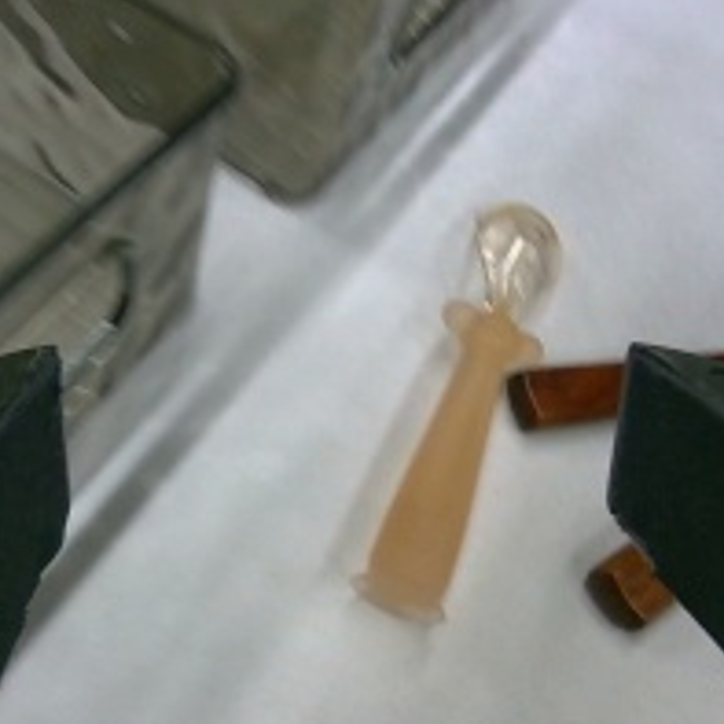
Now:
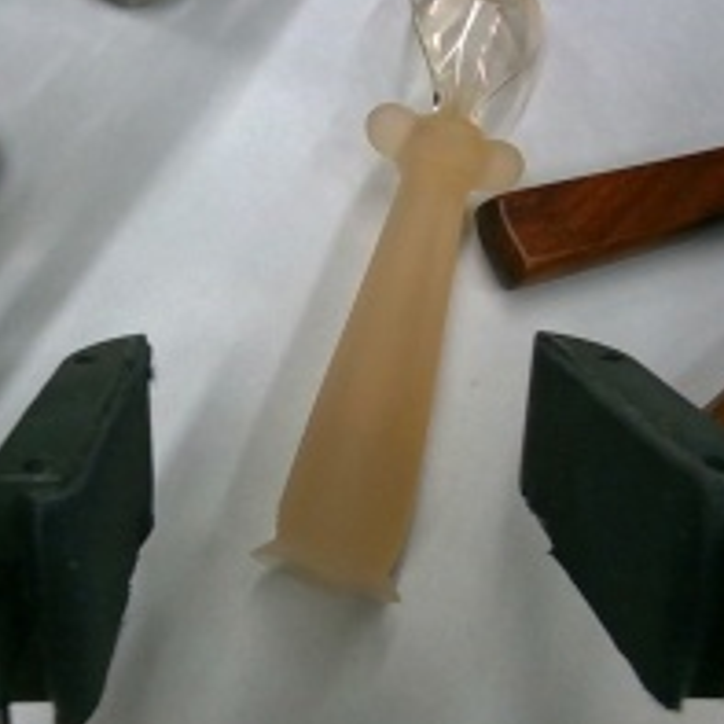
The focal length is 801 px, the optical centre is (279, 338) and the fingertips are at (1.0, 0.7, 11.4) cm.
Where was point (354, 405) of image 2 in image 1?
[423, 493]
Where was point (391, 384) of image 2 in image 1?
[447, 483]
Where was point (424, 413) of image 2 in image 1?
[467, 505]
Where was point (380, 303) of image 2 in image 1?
[444, 428]
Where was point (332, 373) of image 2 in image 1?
[411, 469]
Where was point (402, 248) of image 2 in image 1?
[461, 395]
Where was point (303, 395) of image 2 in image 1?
[388, 482]
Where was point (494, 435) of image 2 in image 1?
[506, 528]
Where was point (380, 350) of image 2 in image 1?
[442, 460]
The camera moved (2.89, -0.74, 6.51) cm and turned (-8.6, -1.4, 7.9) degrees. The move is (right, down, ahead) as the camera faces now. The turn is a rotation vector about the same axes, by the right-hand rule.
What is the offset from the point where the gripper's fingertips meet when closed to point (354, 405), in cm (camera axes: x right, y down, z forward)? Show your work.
In image 1: (423, 493)
Lens distortion: small
Without the rotation = (423, 493) rotated by (8.6, 1.4, -7.9) degrees = (452, 349)
Disparity in x = 452 - 354 = 98 px
Pixels from centre = 452 - 279 = 173 px
Depth = (focal length · move right - pixels from centre · move ahead) / disparity = (801 · 2.89 - 173 · 6.51) / 98 = (2314.89 - 1126.23) / 98 = 1188.66 / 98 = 12.1 cm
Right of the camera = (x - centre x) · depth / focal length = (354 - 279) · 12.1 / 801 = 1.1 cm
Down from the camera = (y - centre y) · depth / focal length = (405 - 338) · 12.1 / 801 = 1.0 cm
Offset = (right, down, depth) - fingertips = (1.1, 1.0, 12.1) - (1.0, 0.7, 11.4) = (0.1, 0.3, 0.7) cm
Is that point where the fingertips would close? maybe
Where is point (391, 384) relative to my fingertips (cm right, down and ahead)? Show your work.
In image 1: (447, 483)
Lens distortion: small
Without the rotation = (447, 483) rotated by (8.6, 1.4, -7.9) degrees = (475, 337)
Disparity in x = 475 - 391 = 84 px
Pixels from centre = 475 - 279 = 196 px
Depth = (focal length · move right - pixels from centre · move ahead) / disparity = (801 · 2.89 - 196 · 6.51) / 84 = (2314.89 - 1275.96) / 84 = 1038.93 / 84 = 12.4 cm
Right of the camera = (x - centre x) · depth / focal length = (391 - 279) · 12.4 / 801 = 1.7 cm
Down from the camera = (y - centre y) · depth / focal length = (384 - 338) · 12.4 / 801 = 0.7 cm
Offset = (right, down, depth) - fingertips = (1.7, 0.7, 12.4) - (1.0, 0.7, 11.4) = (0.7, 0.0, 1.0) cm
Is that point where the fingertips would close? maybe
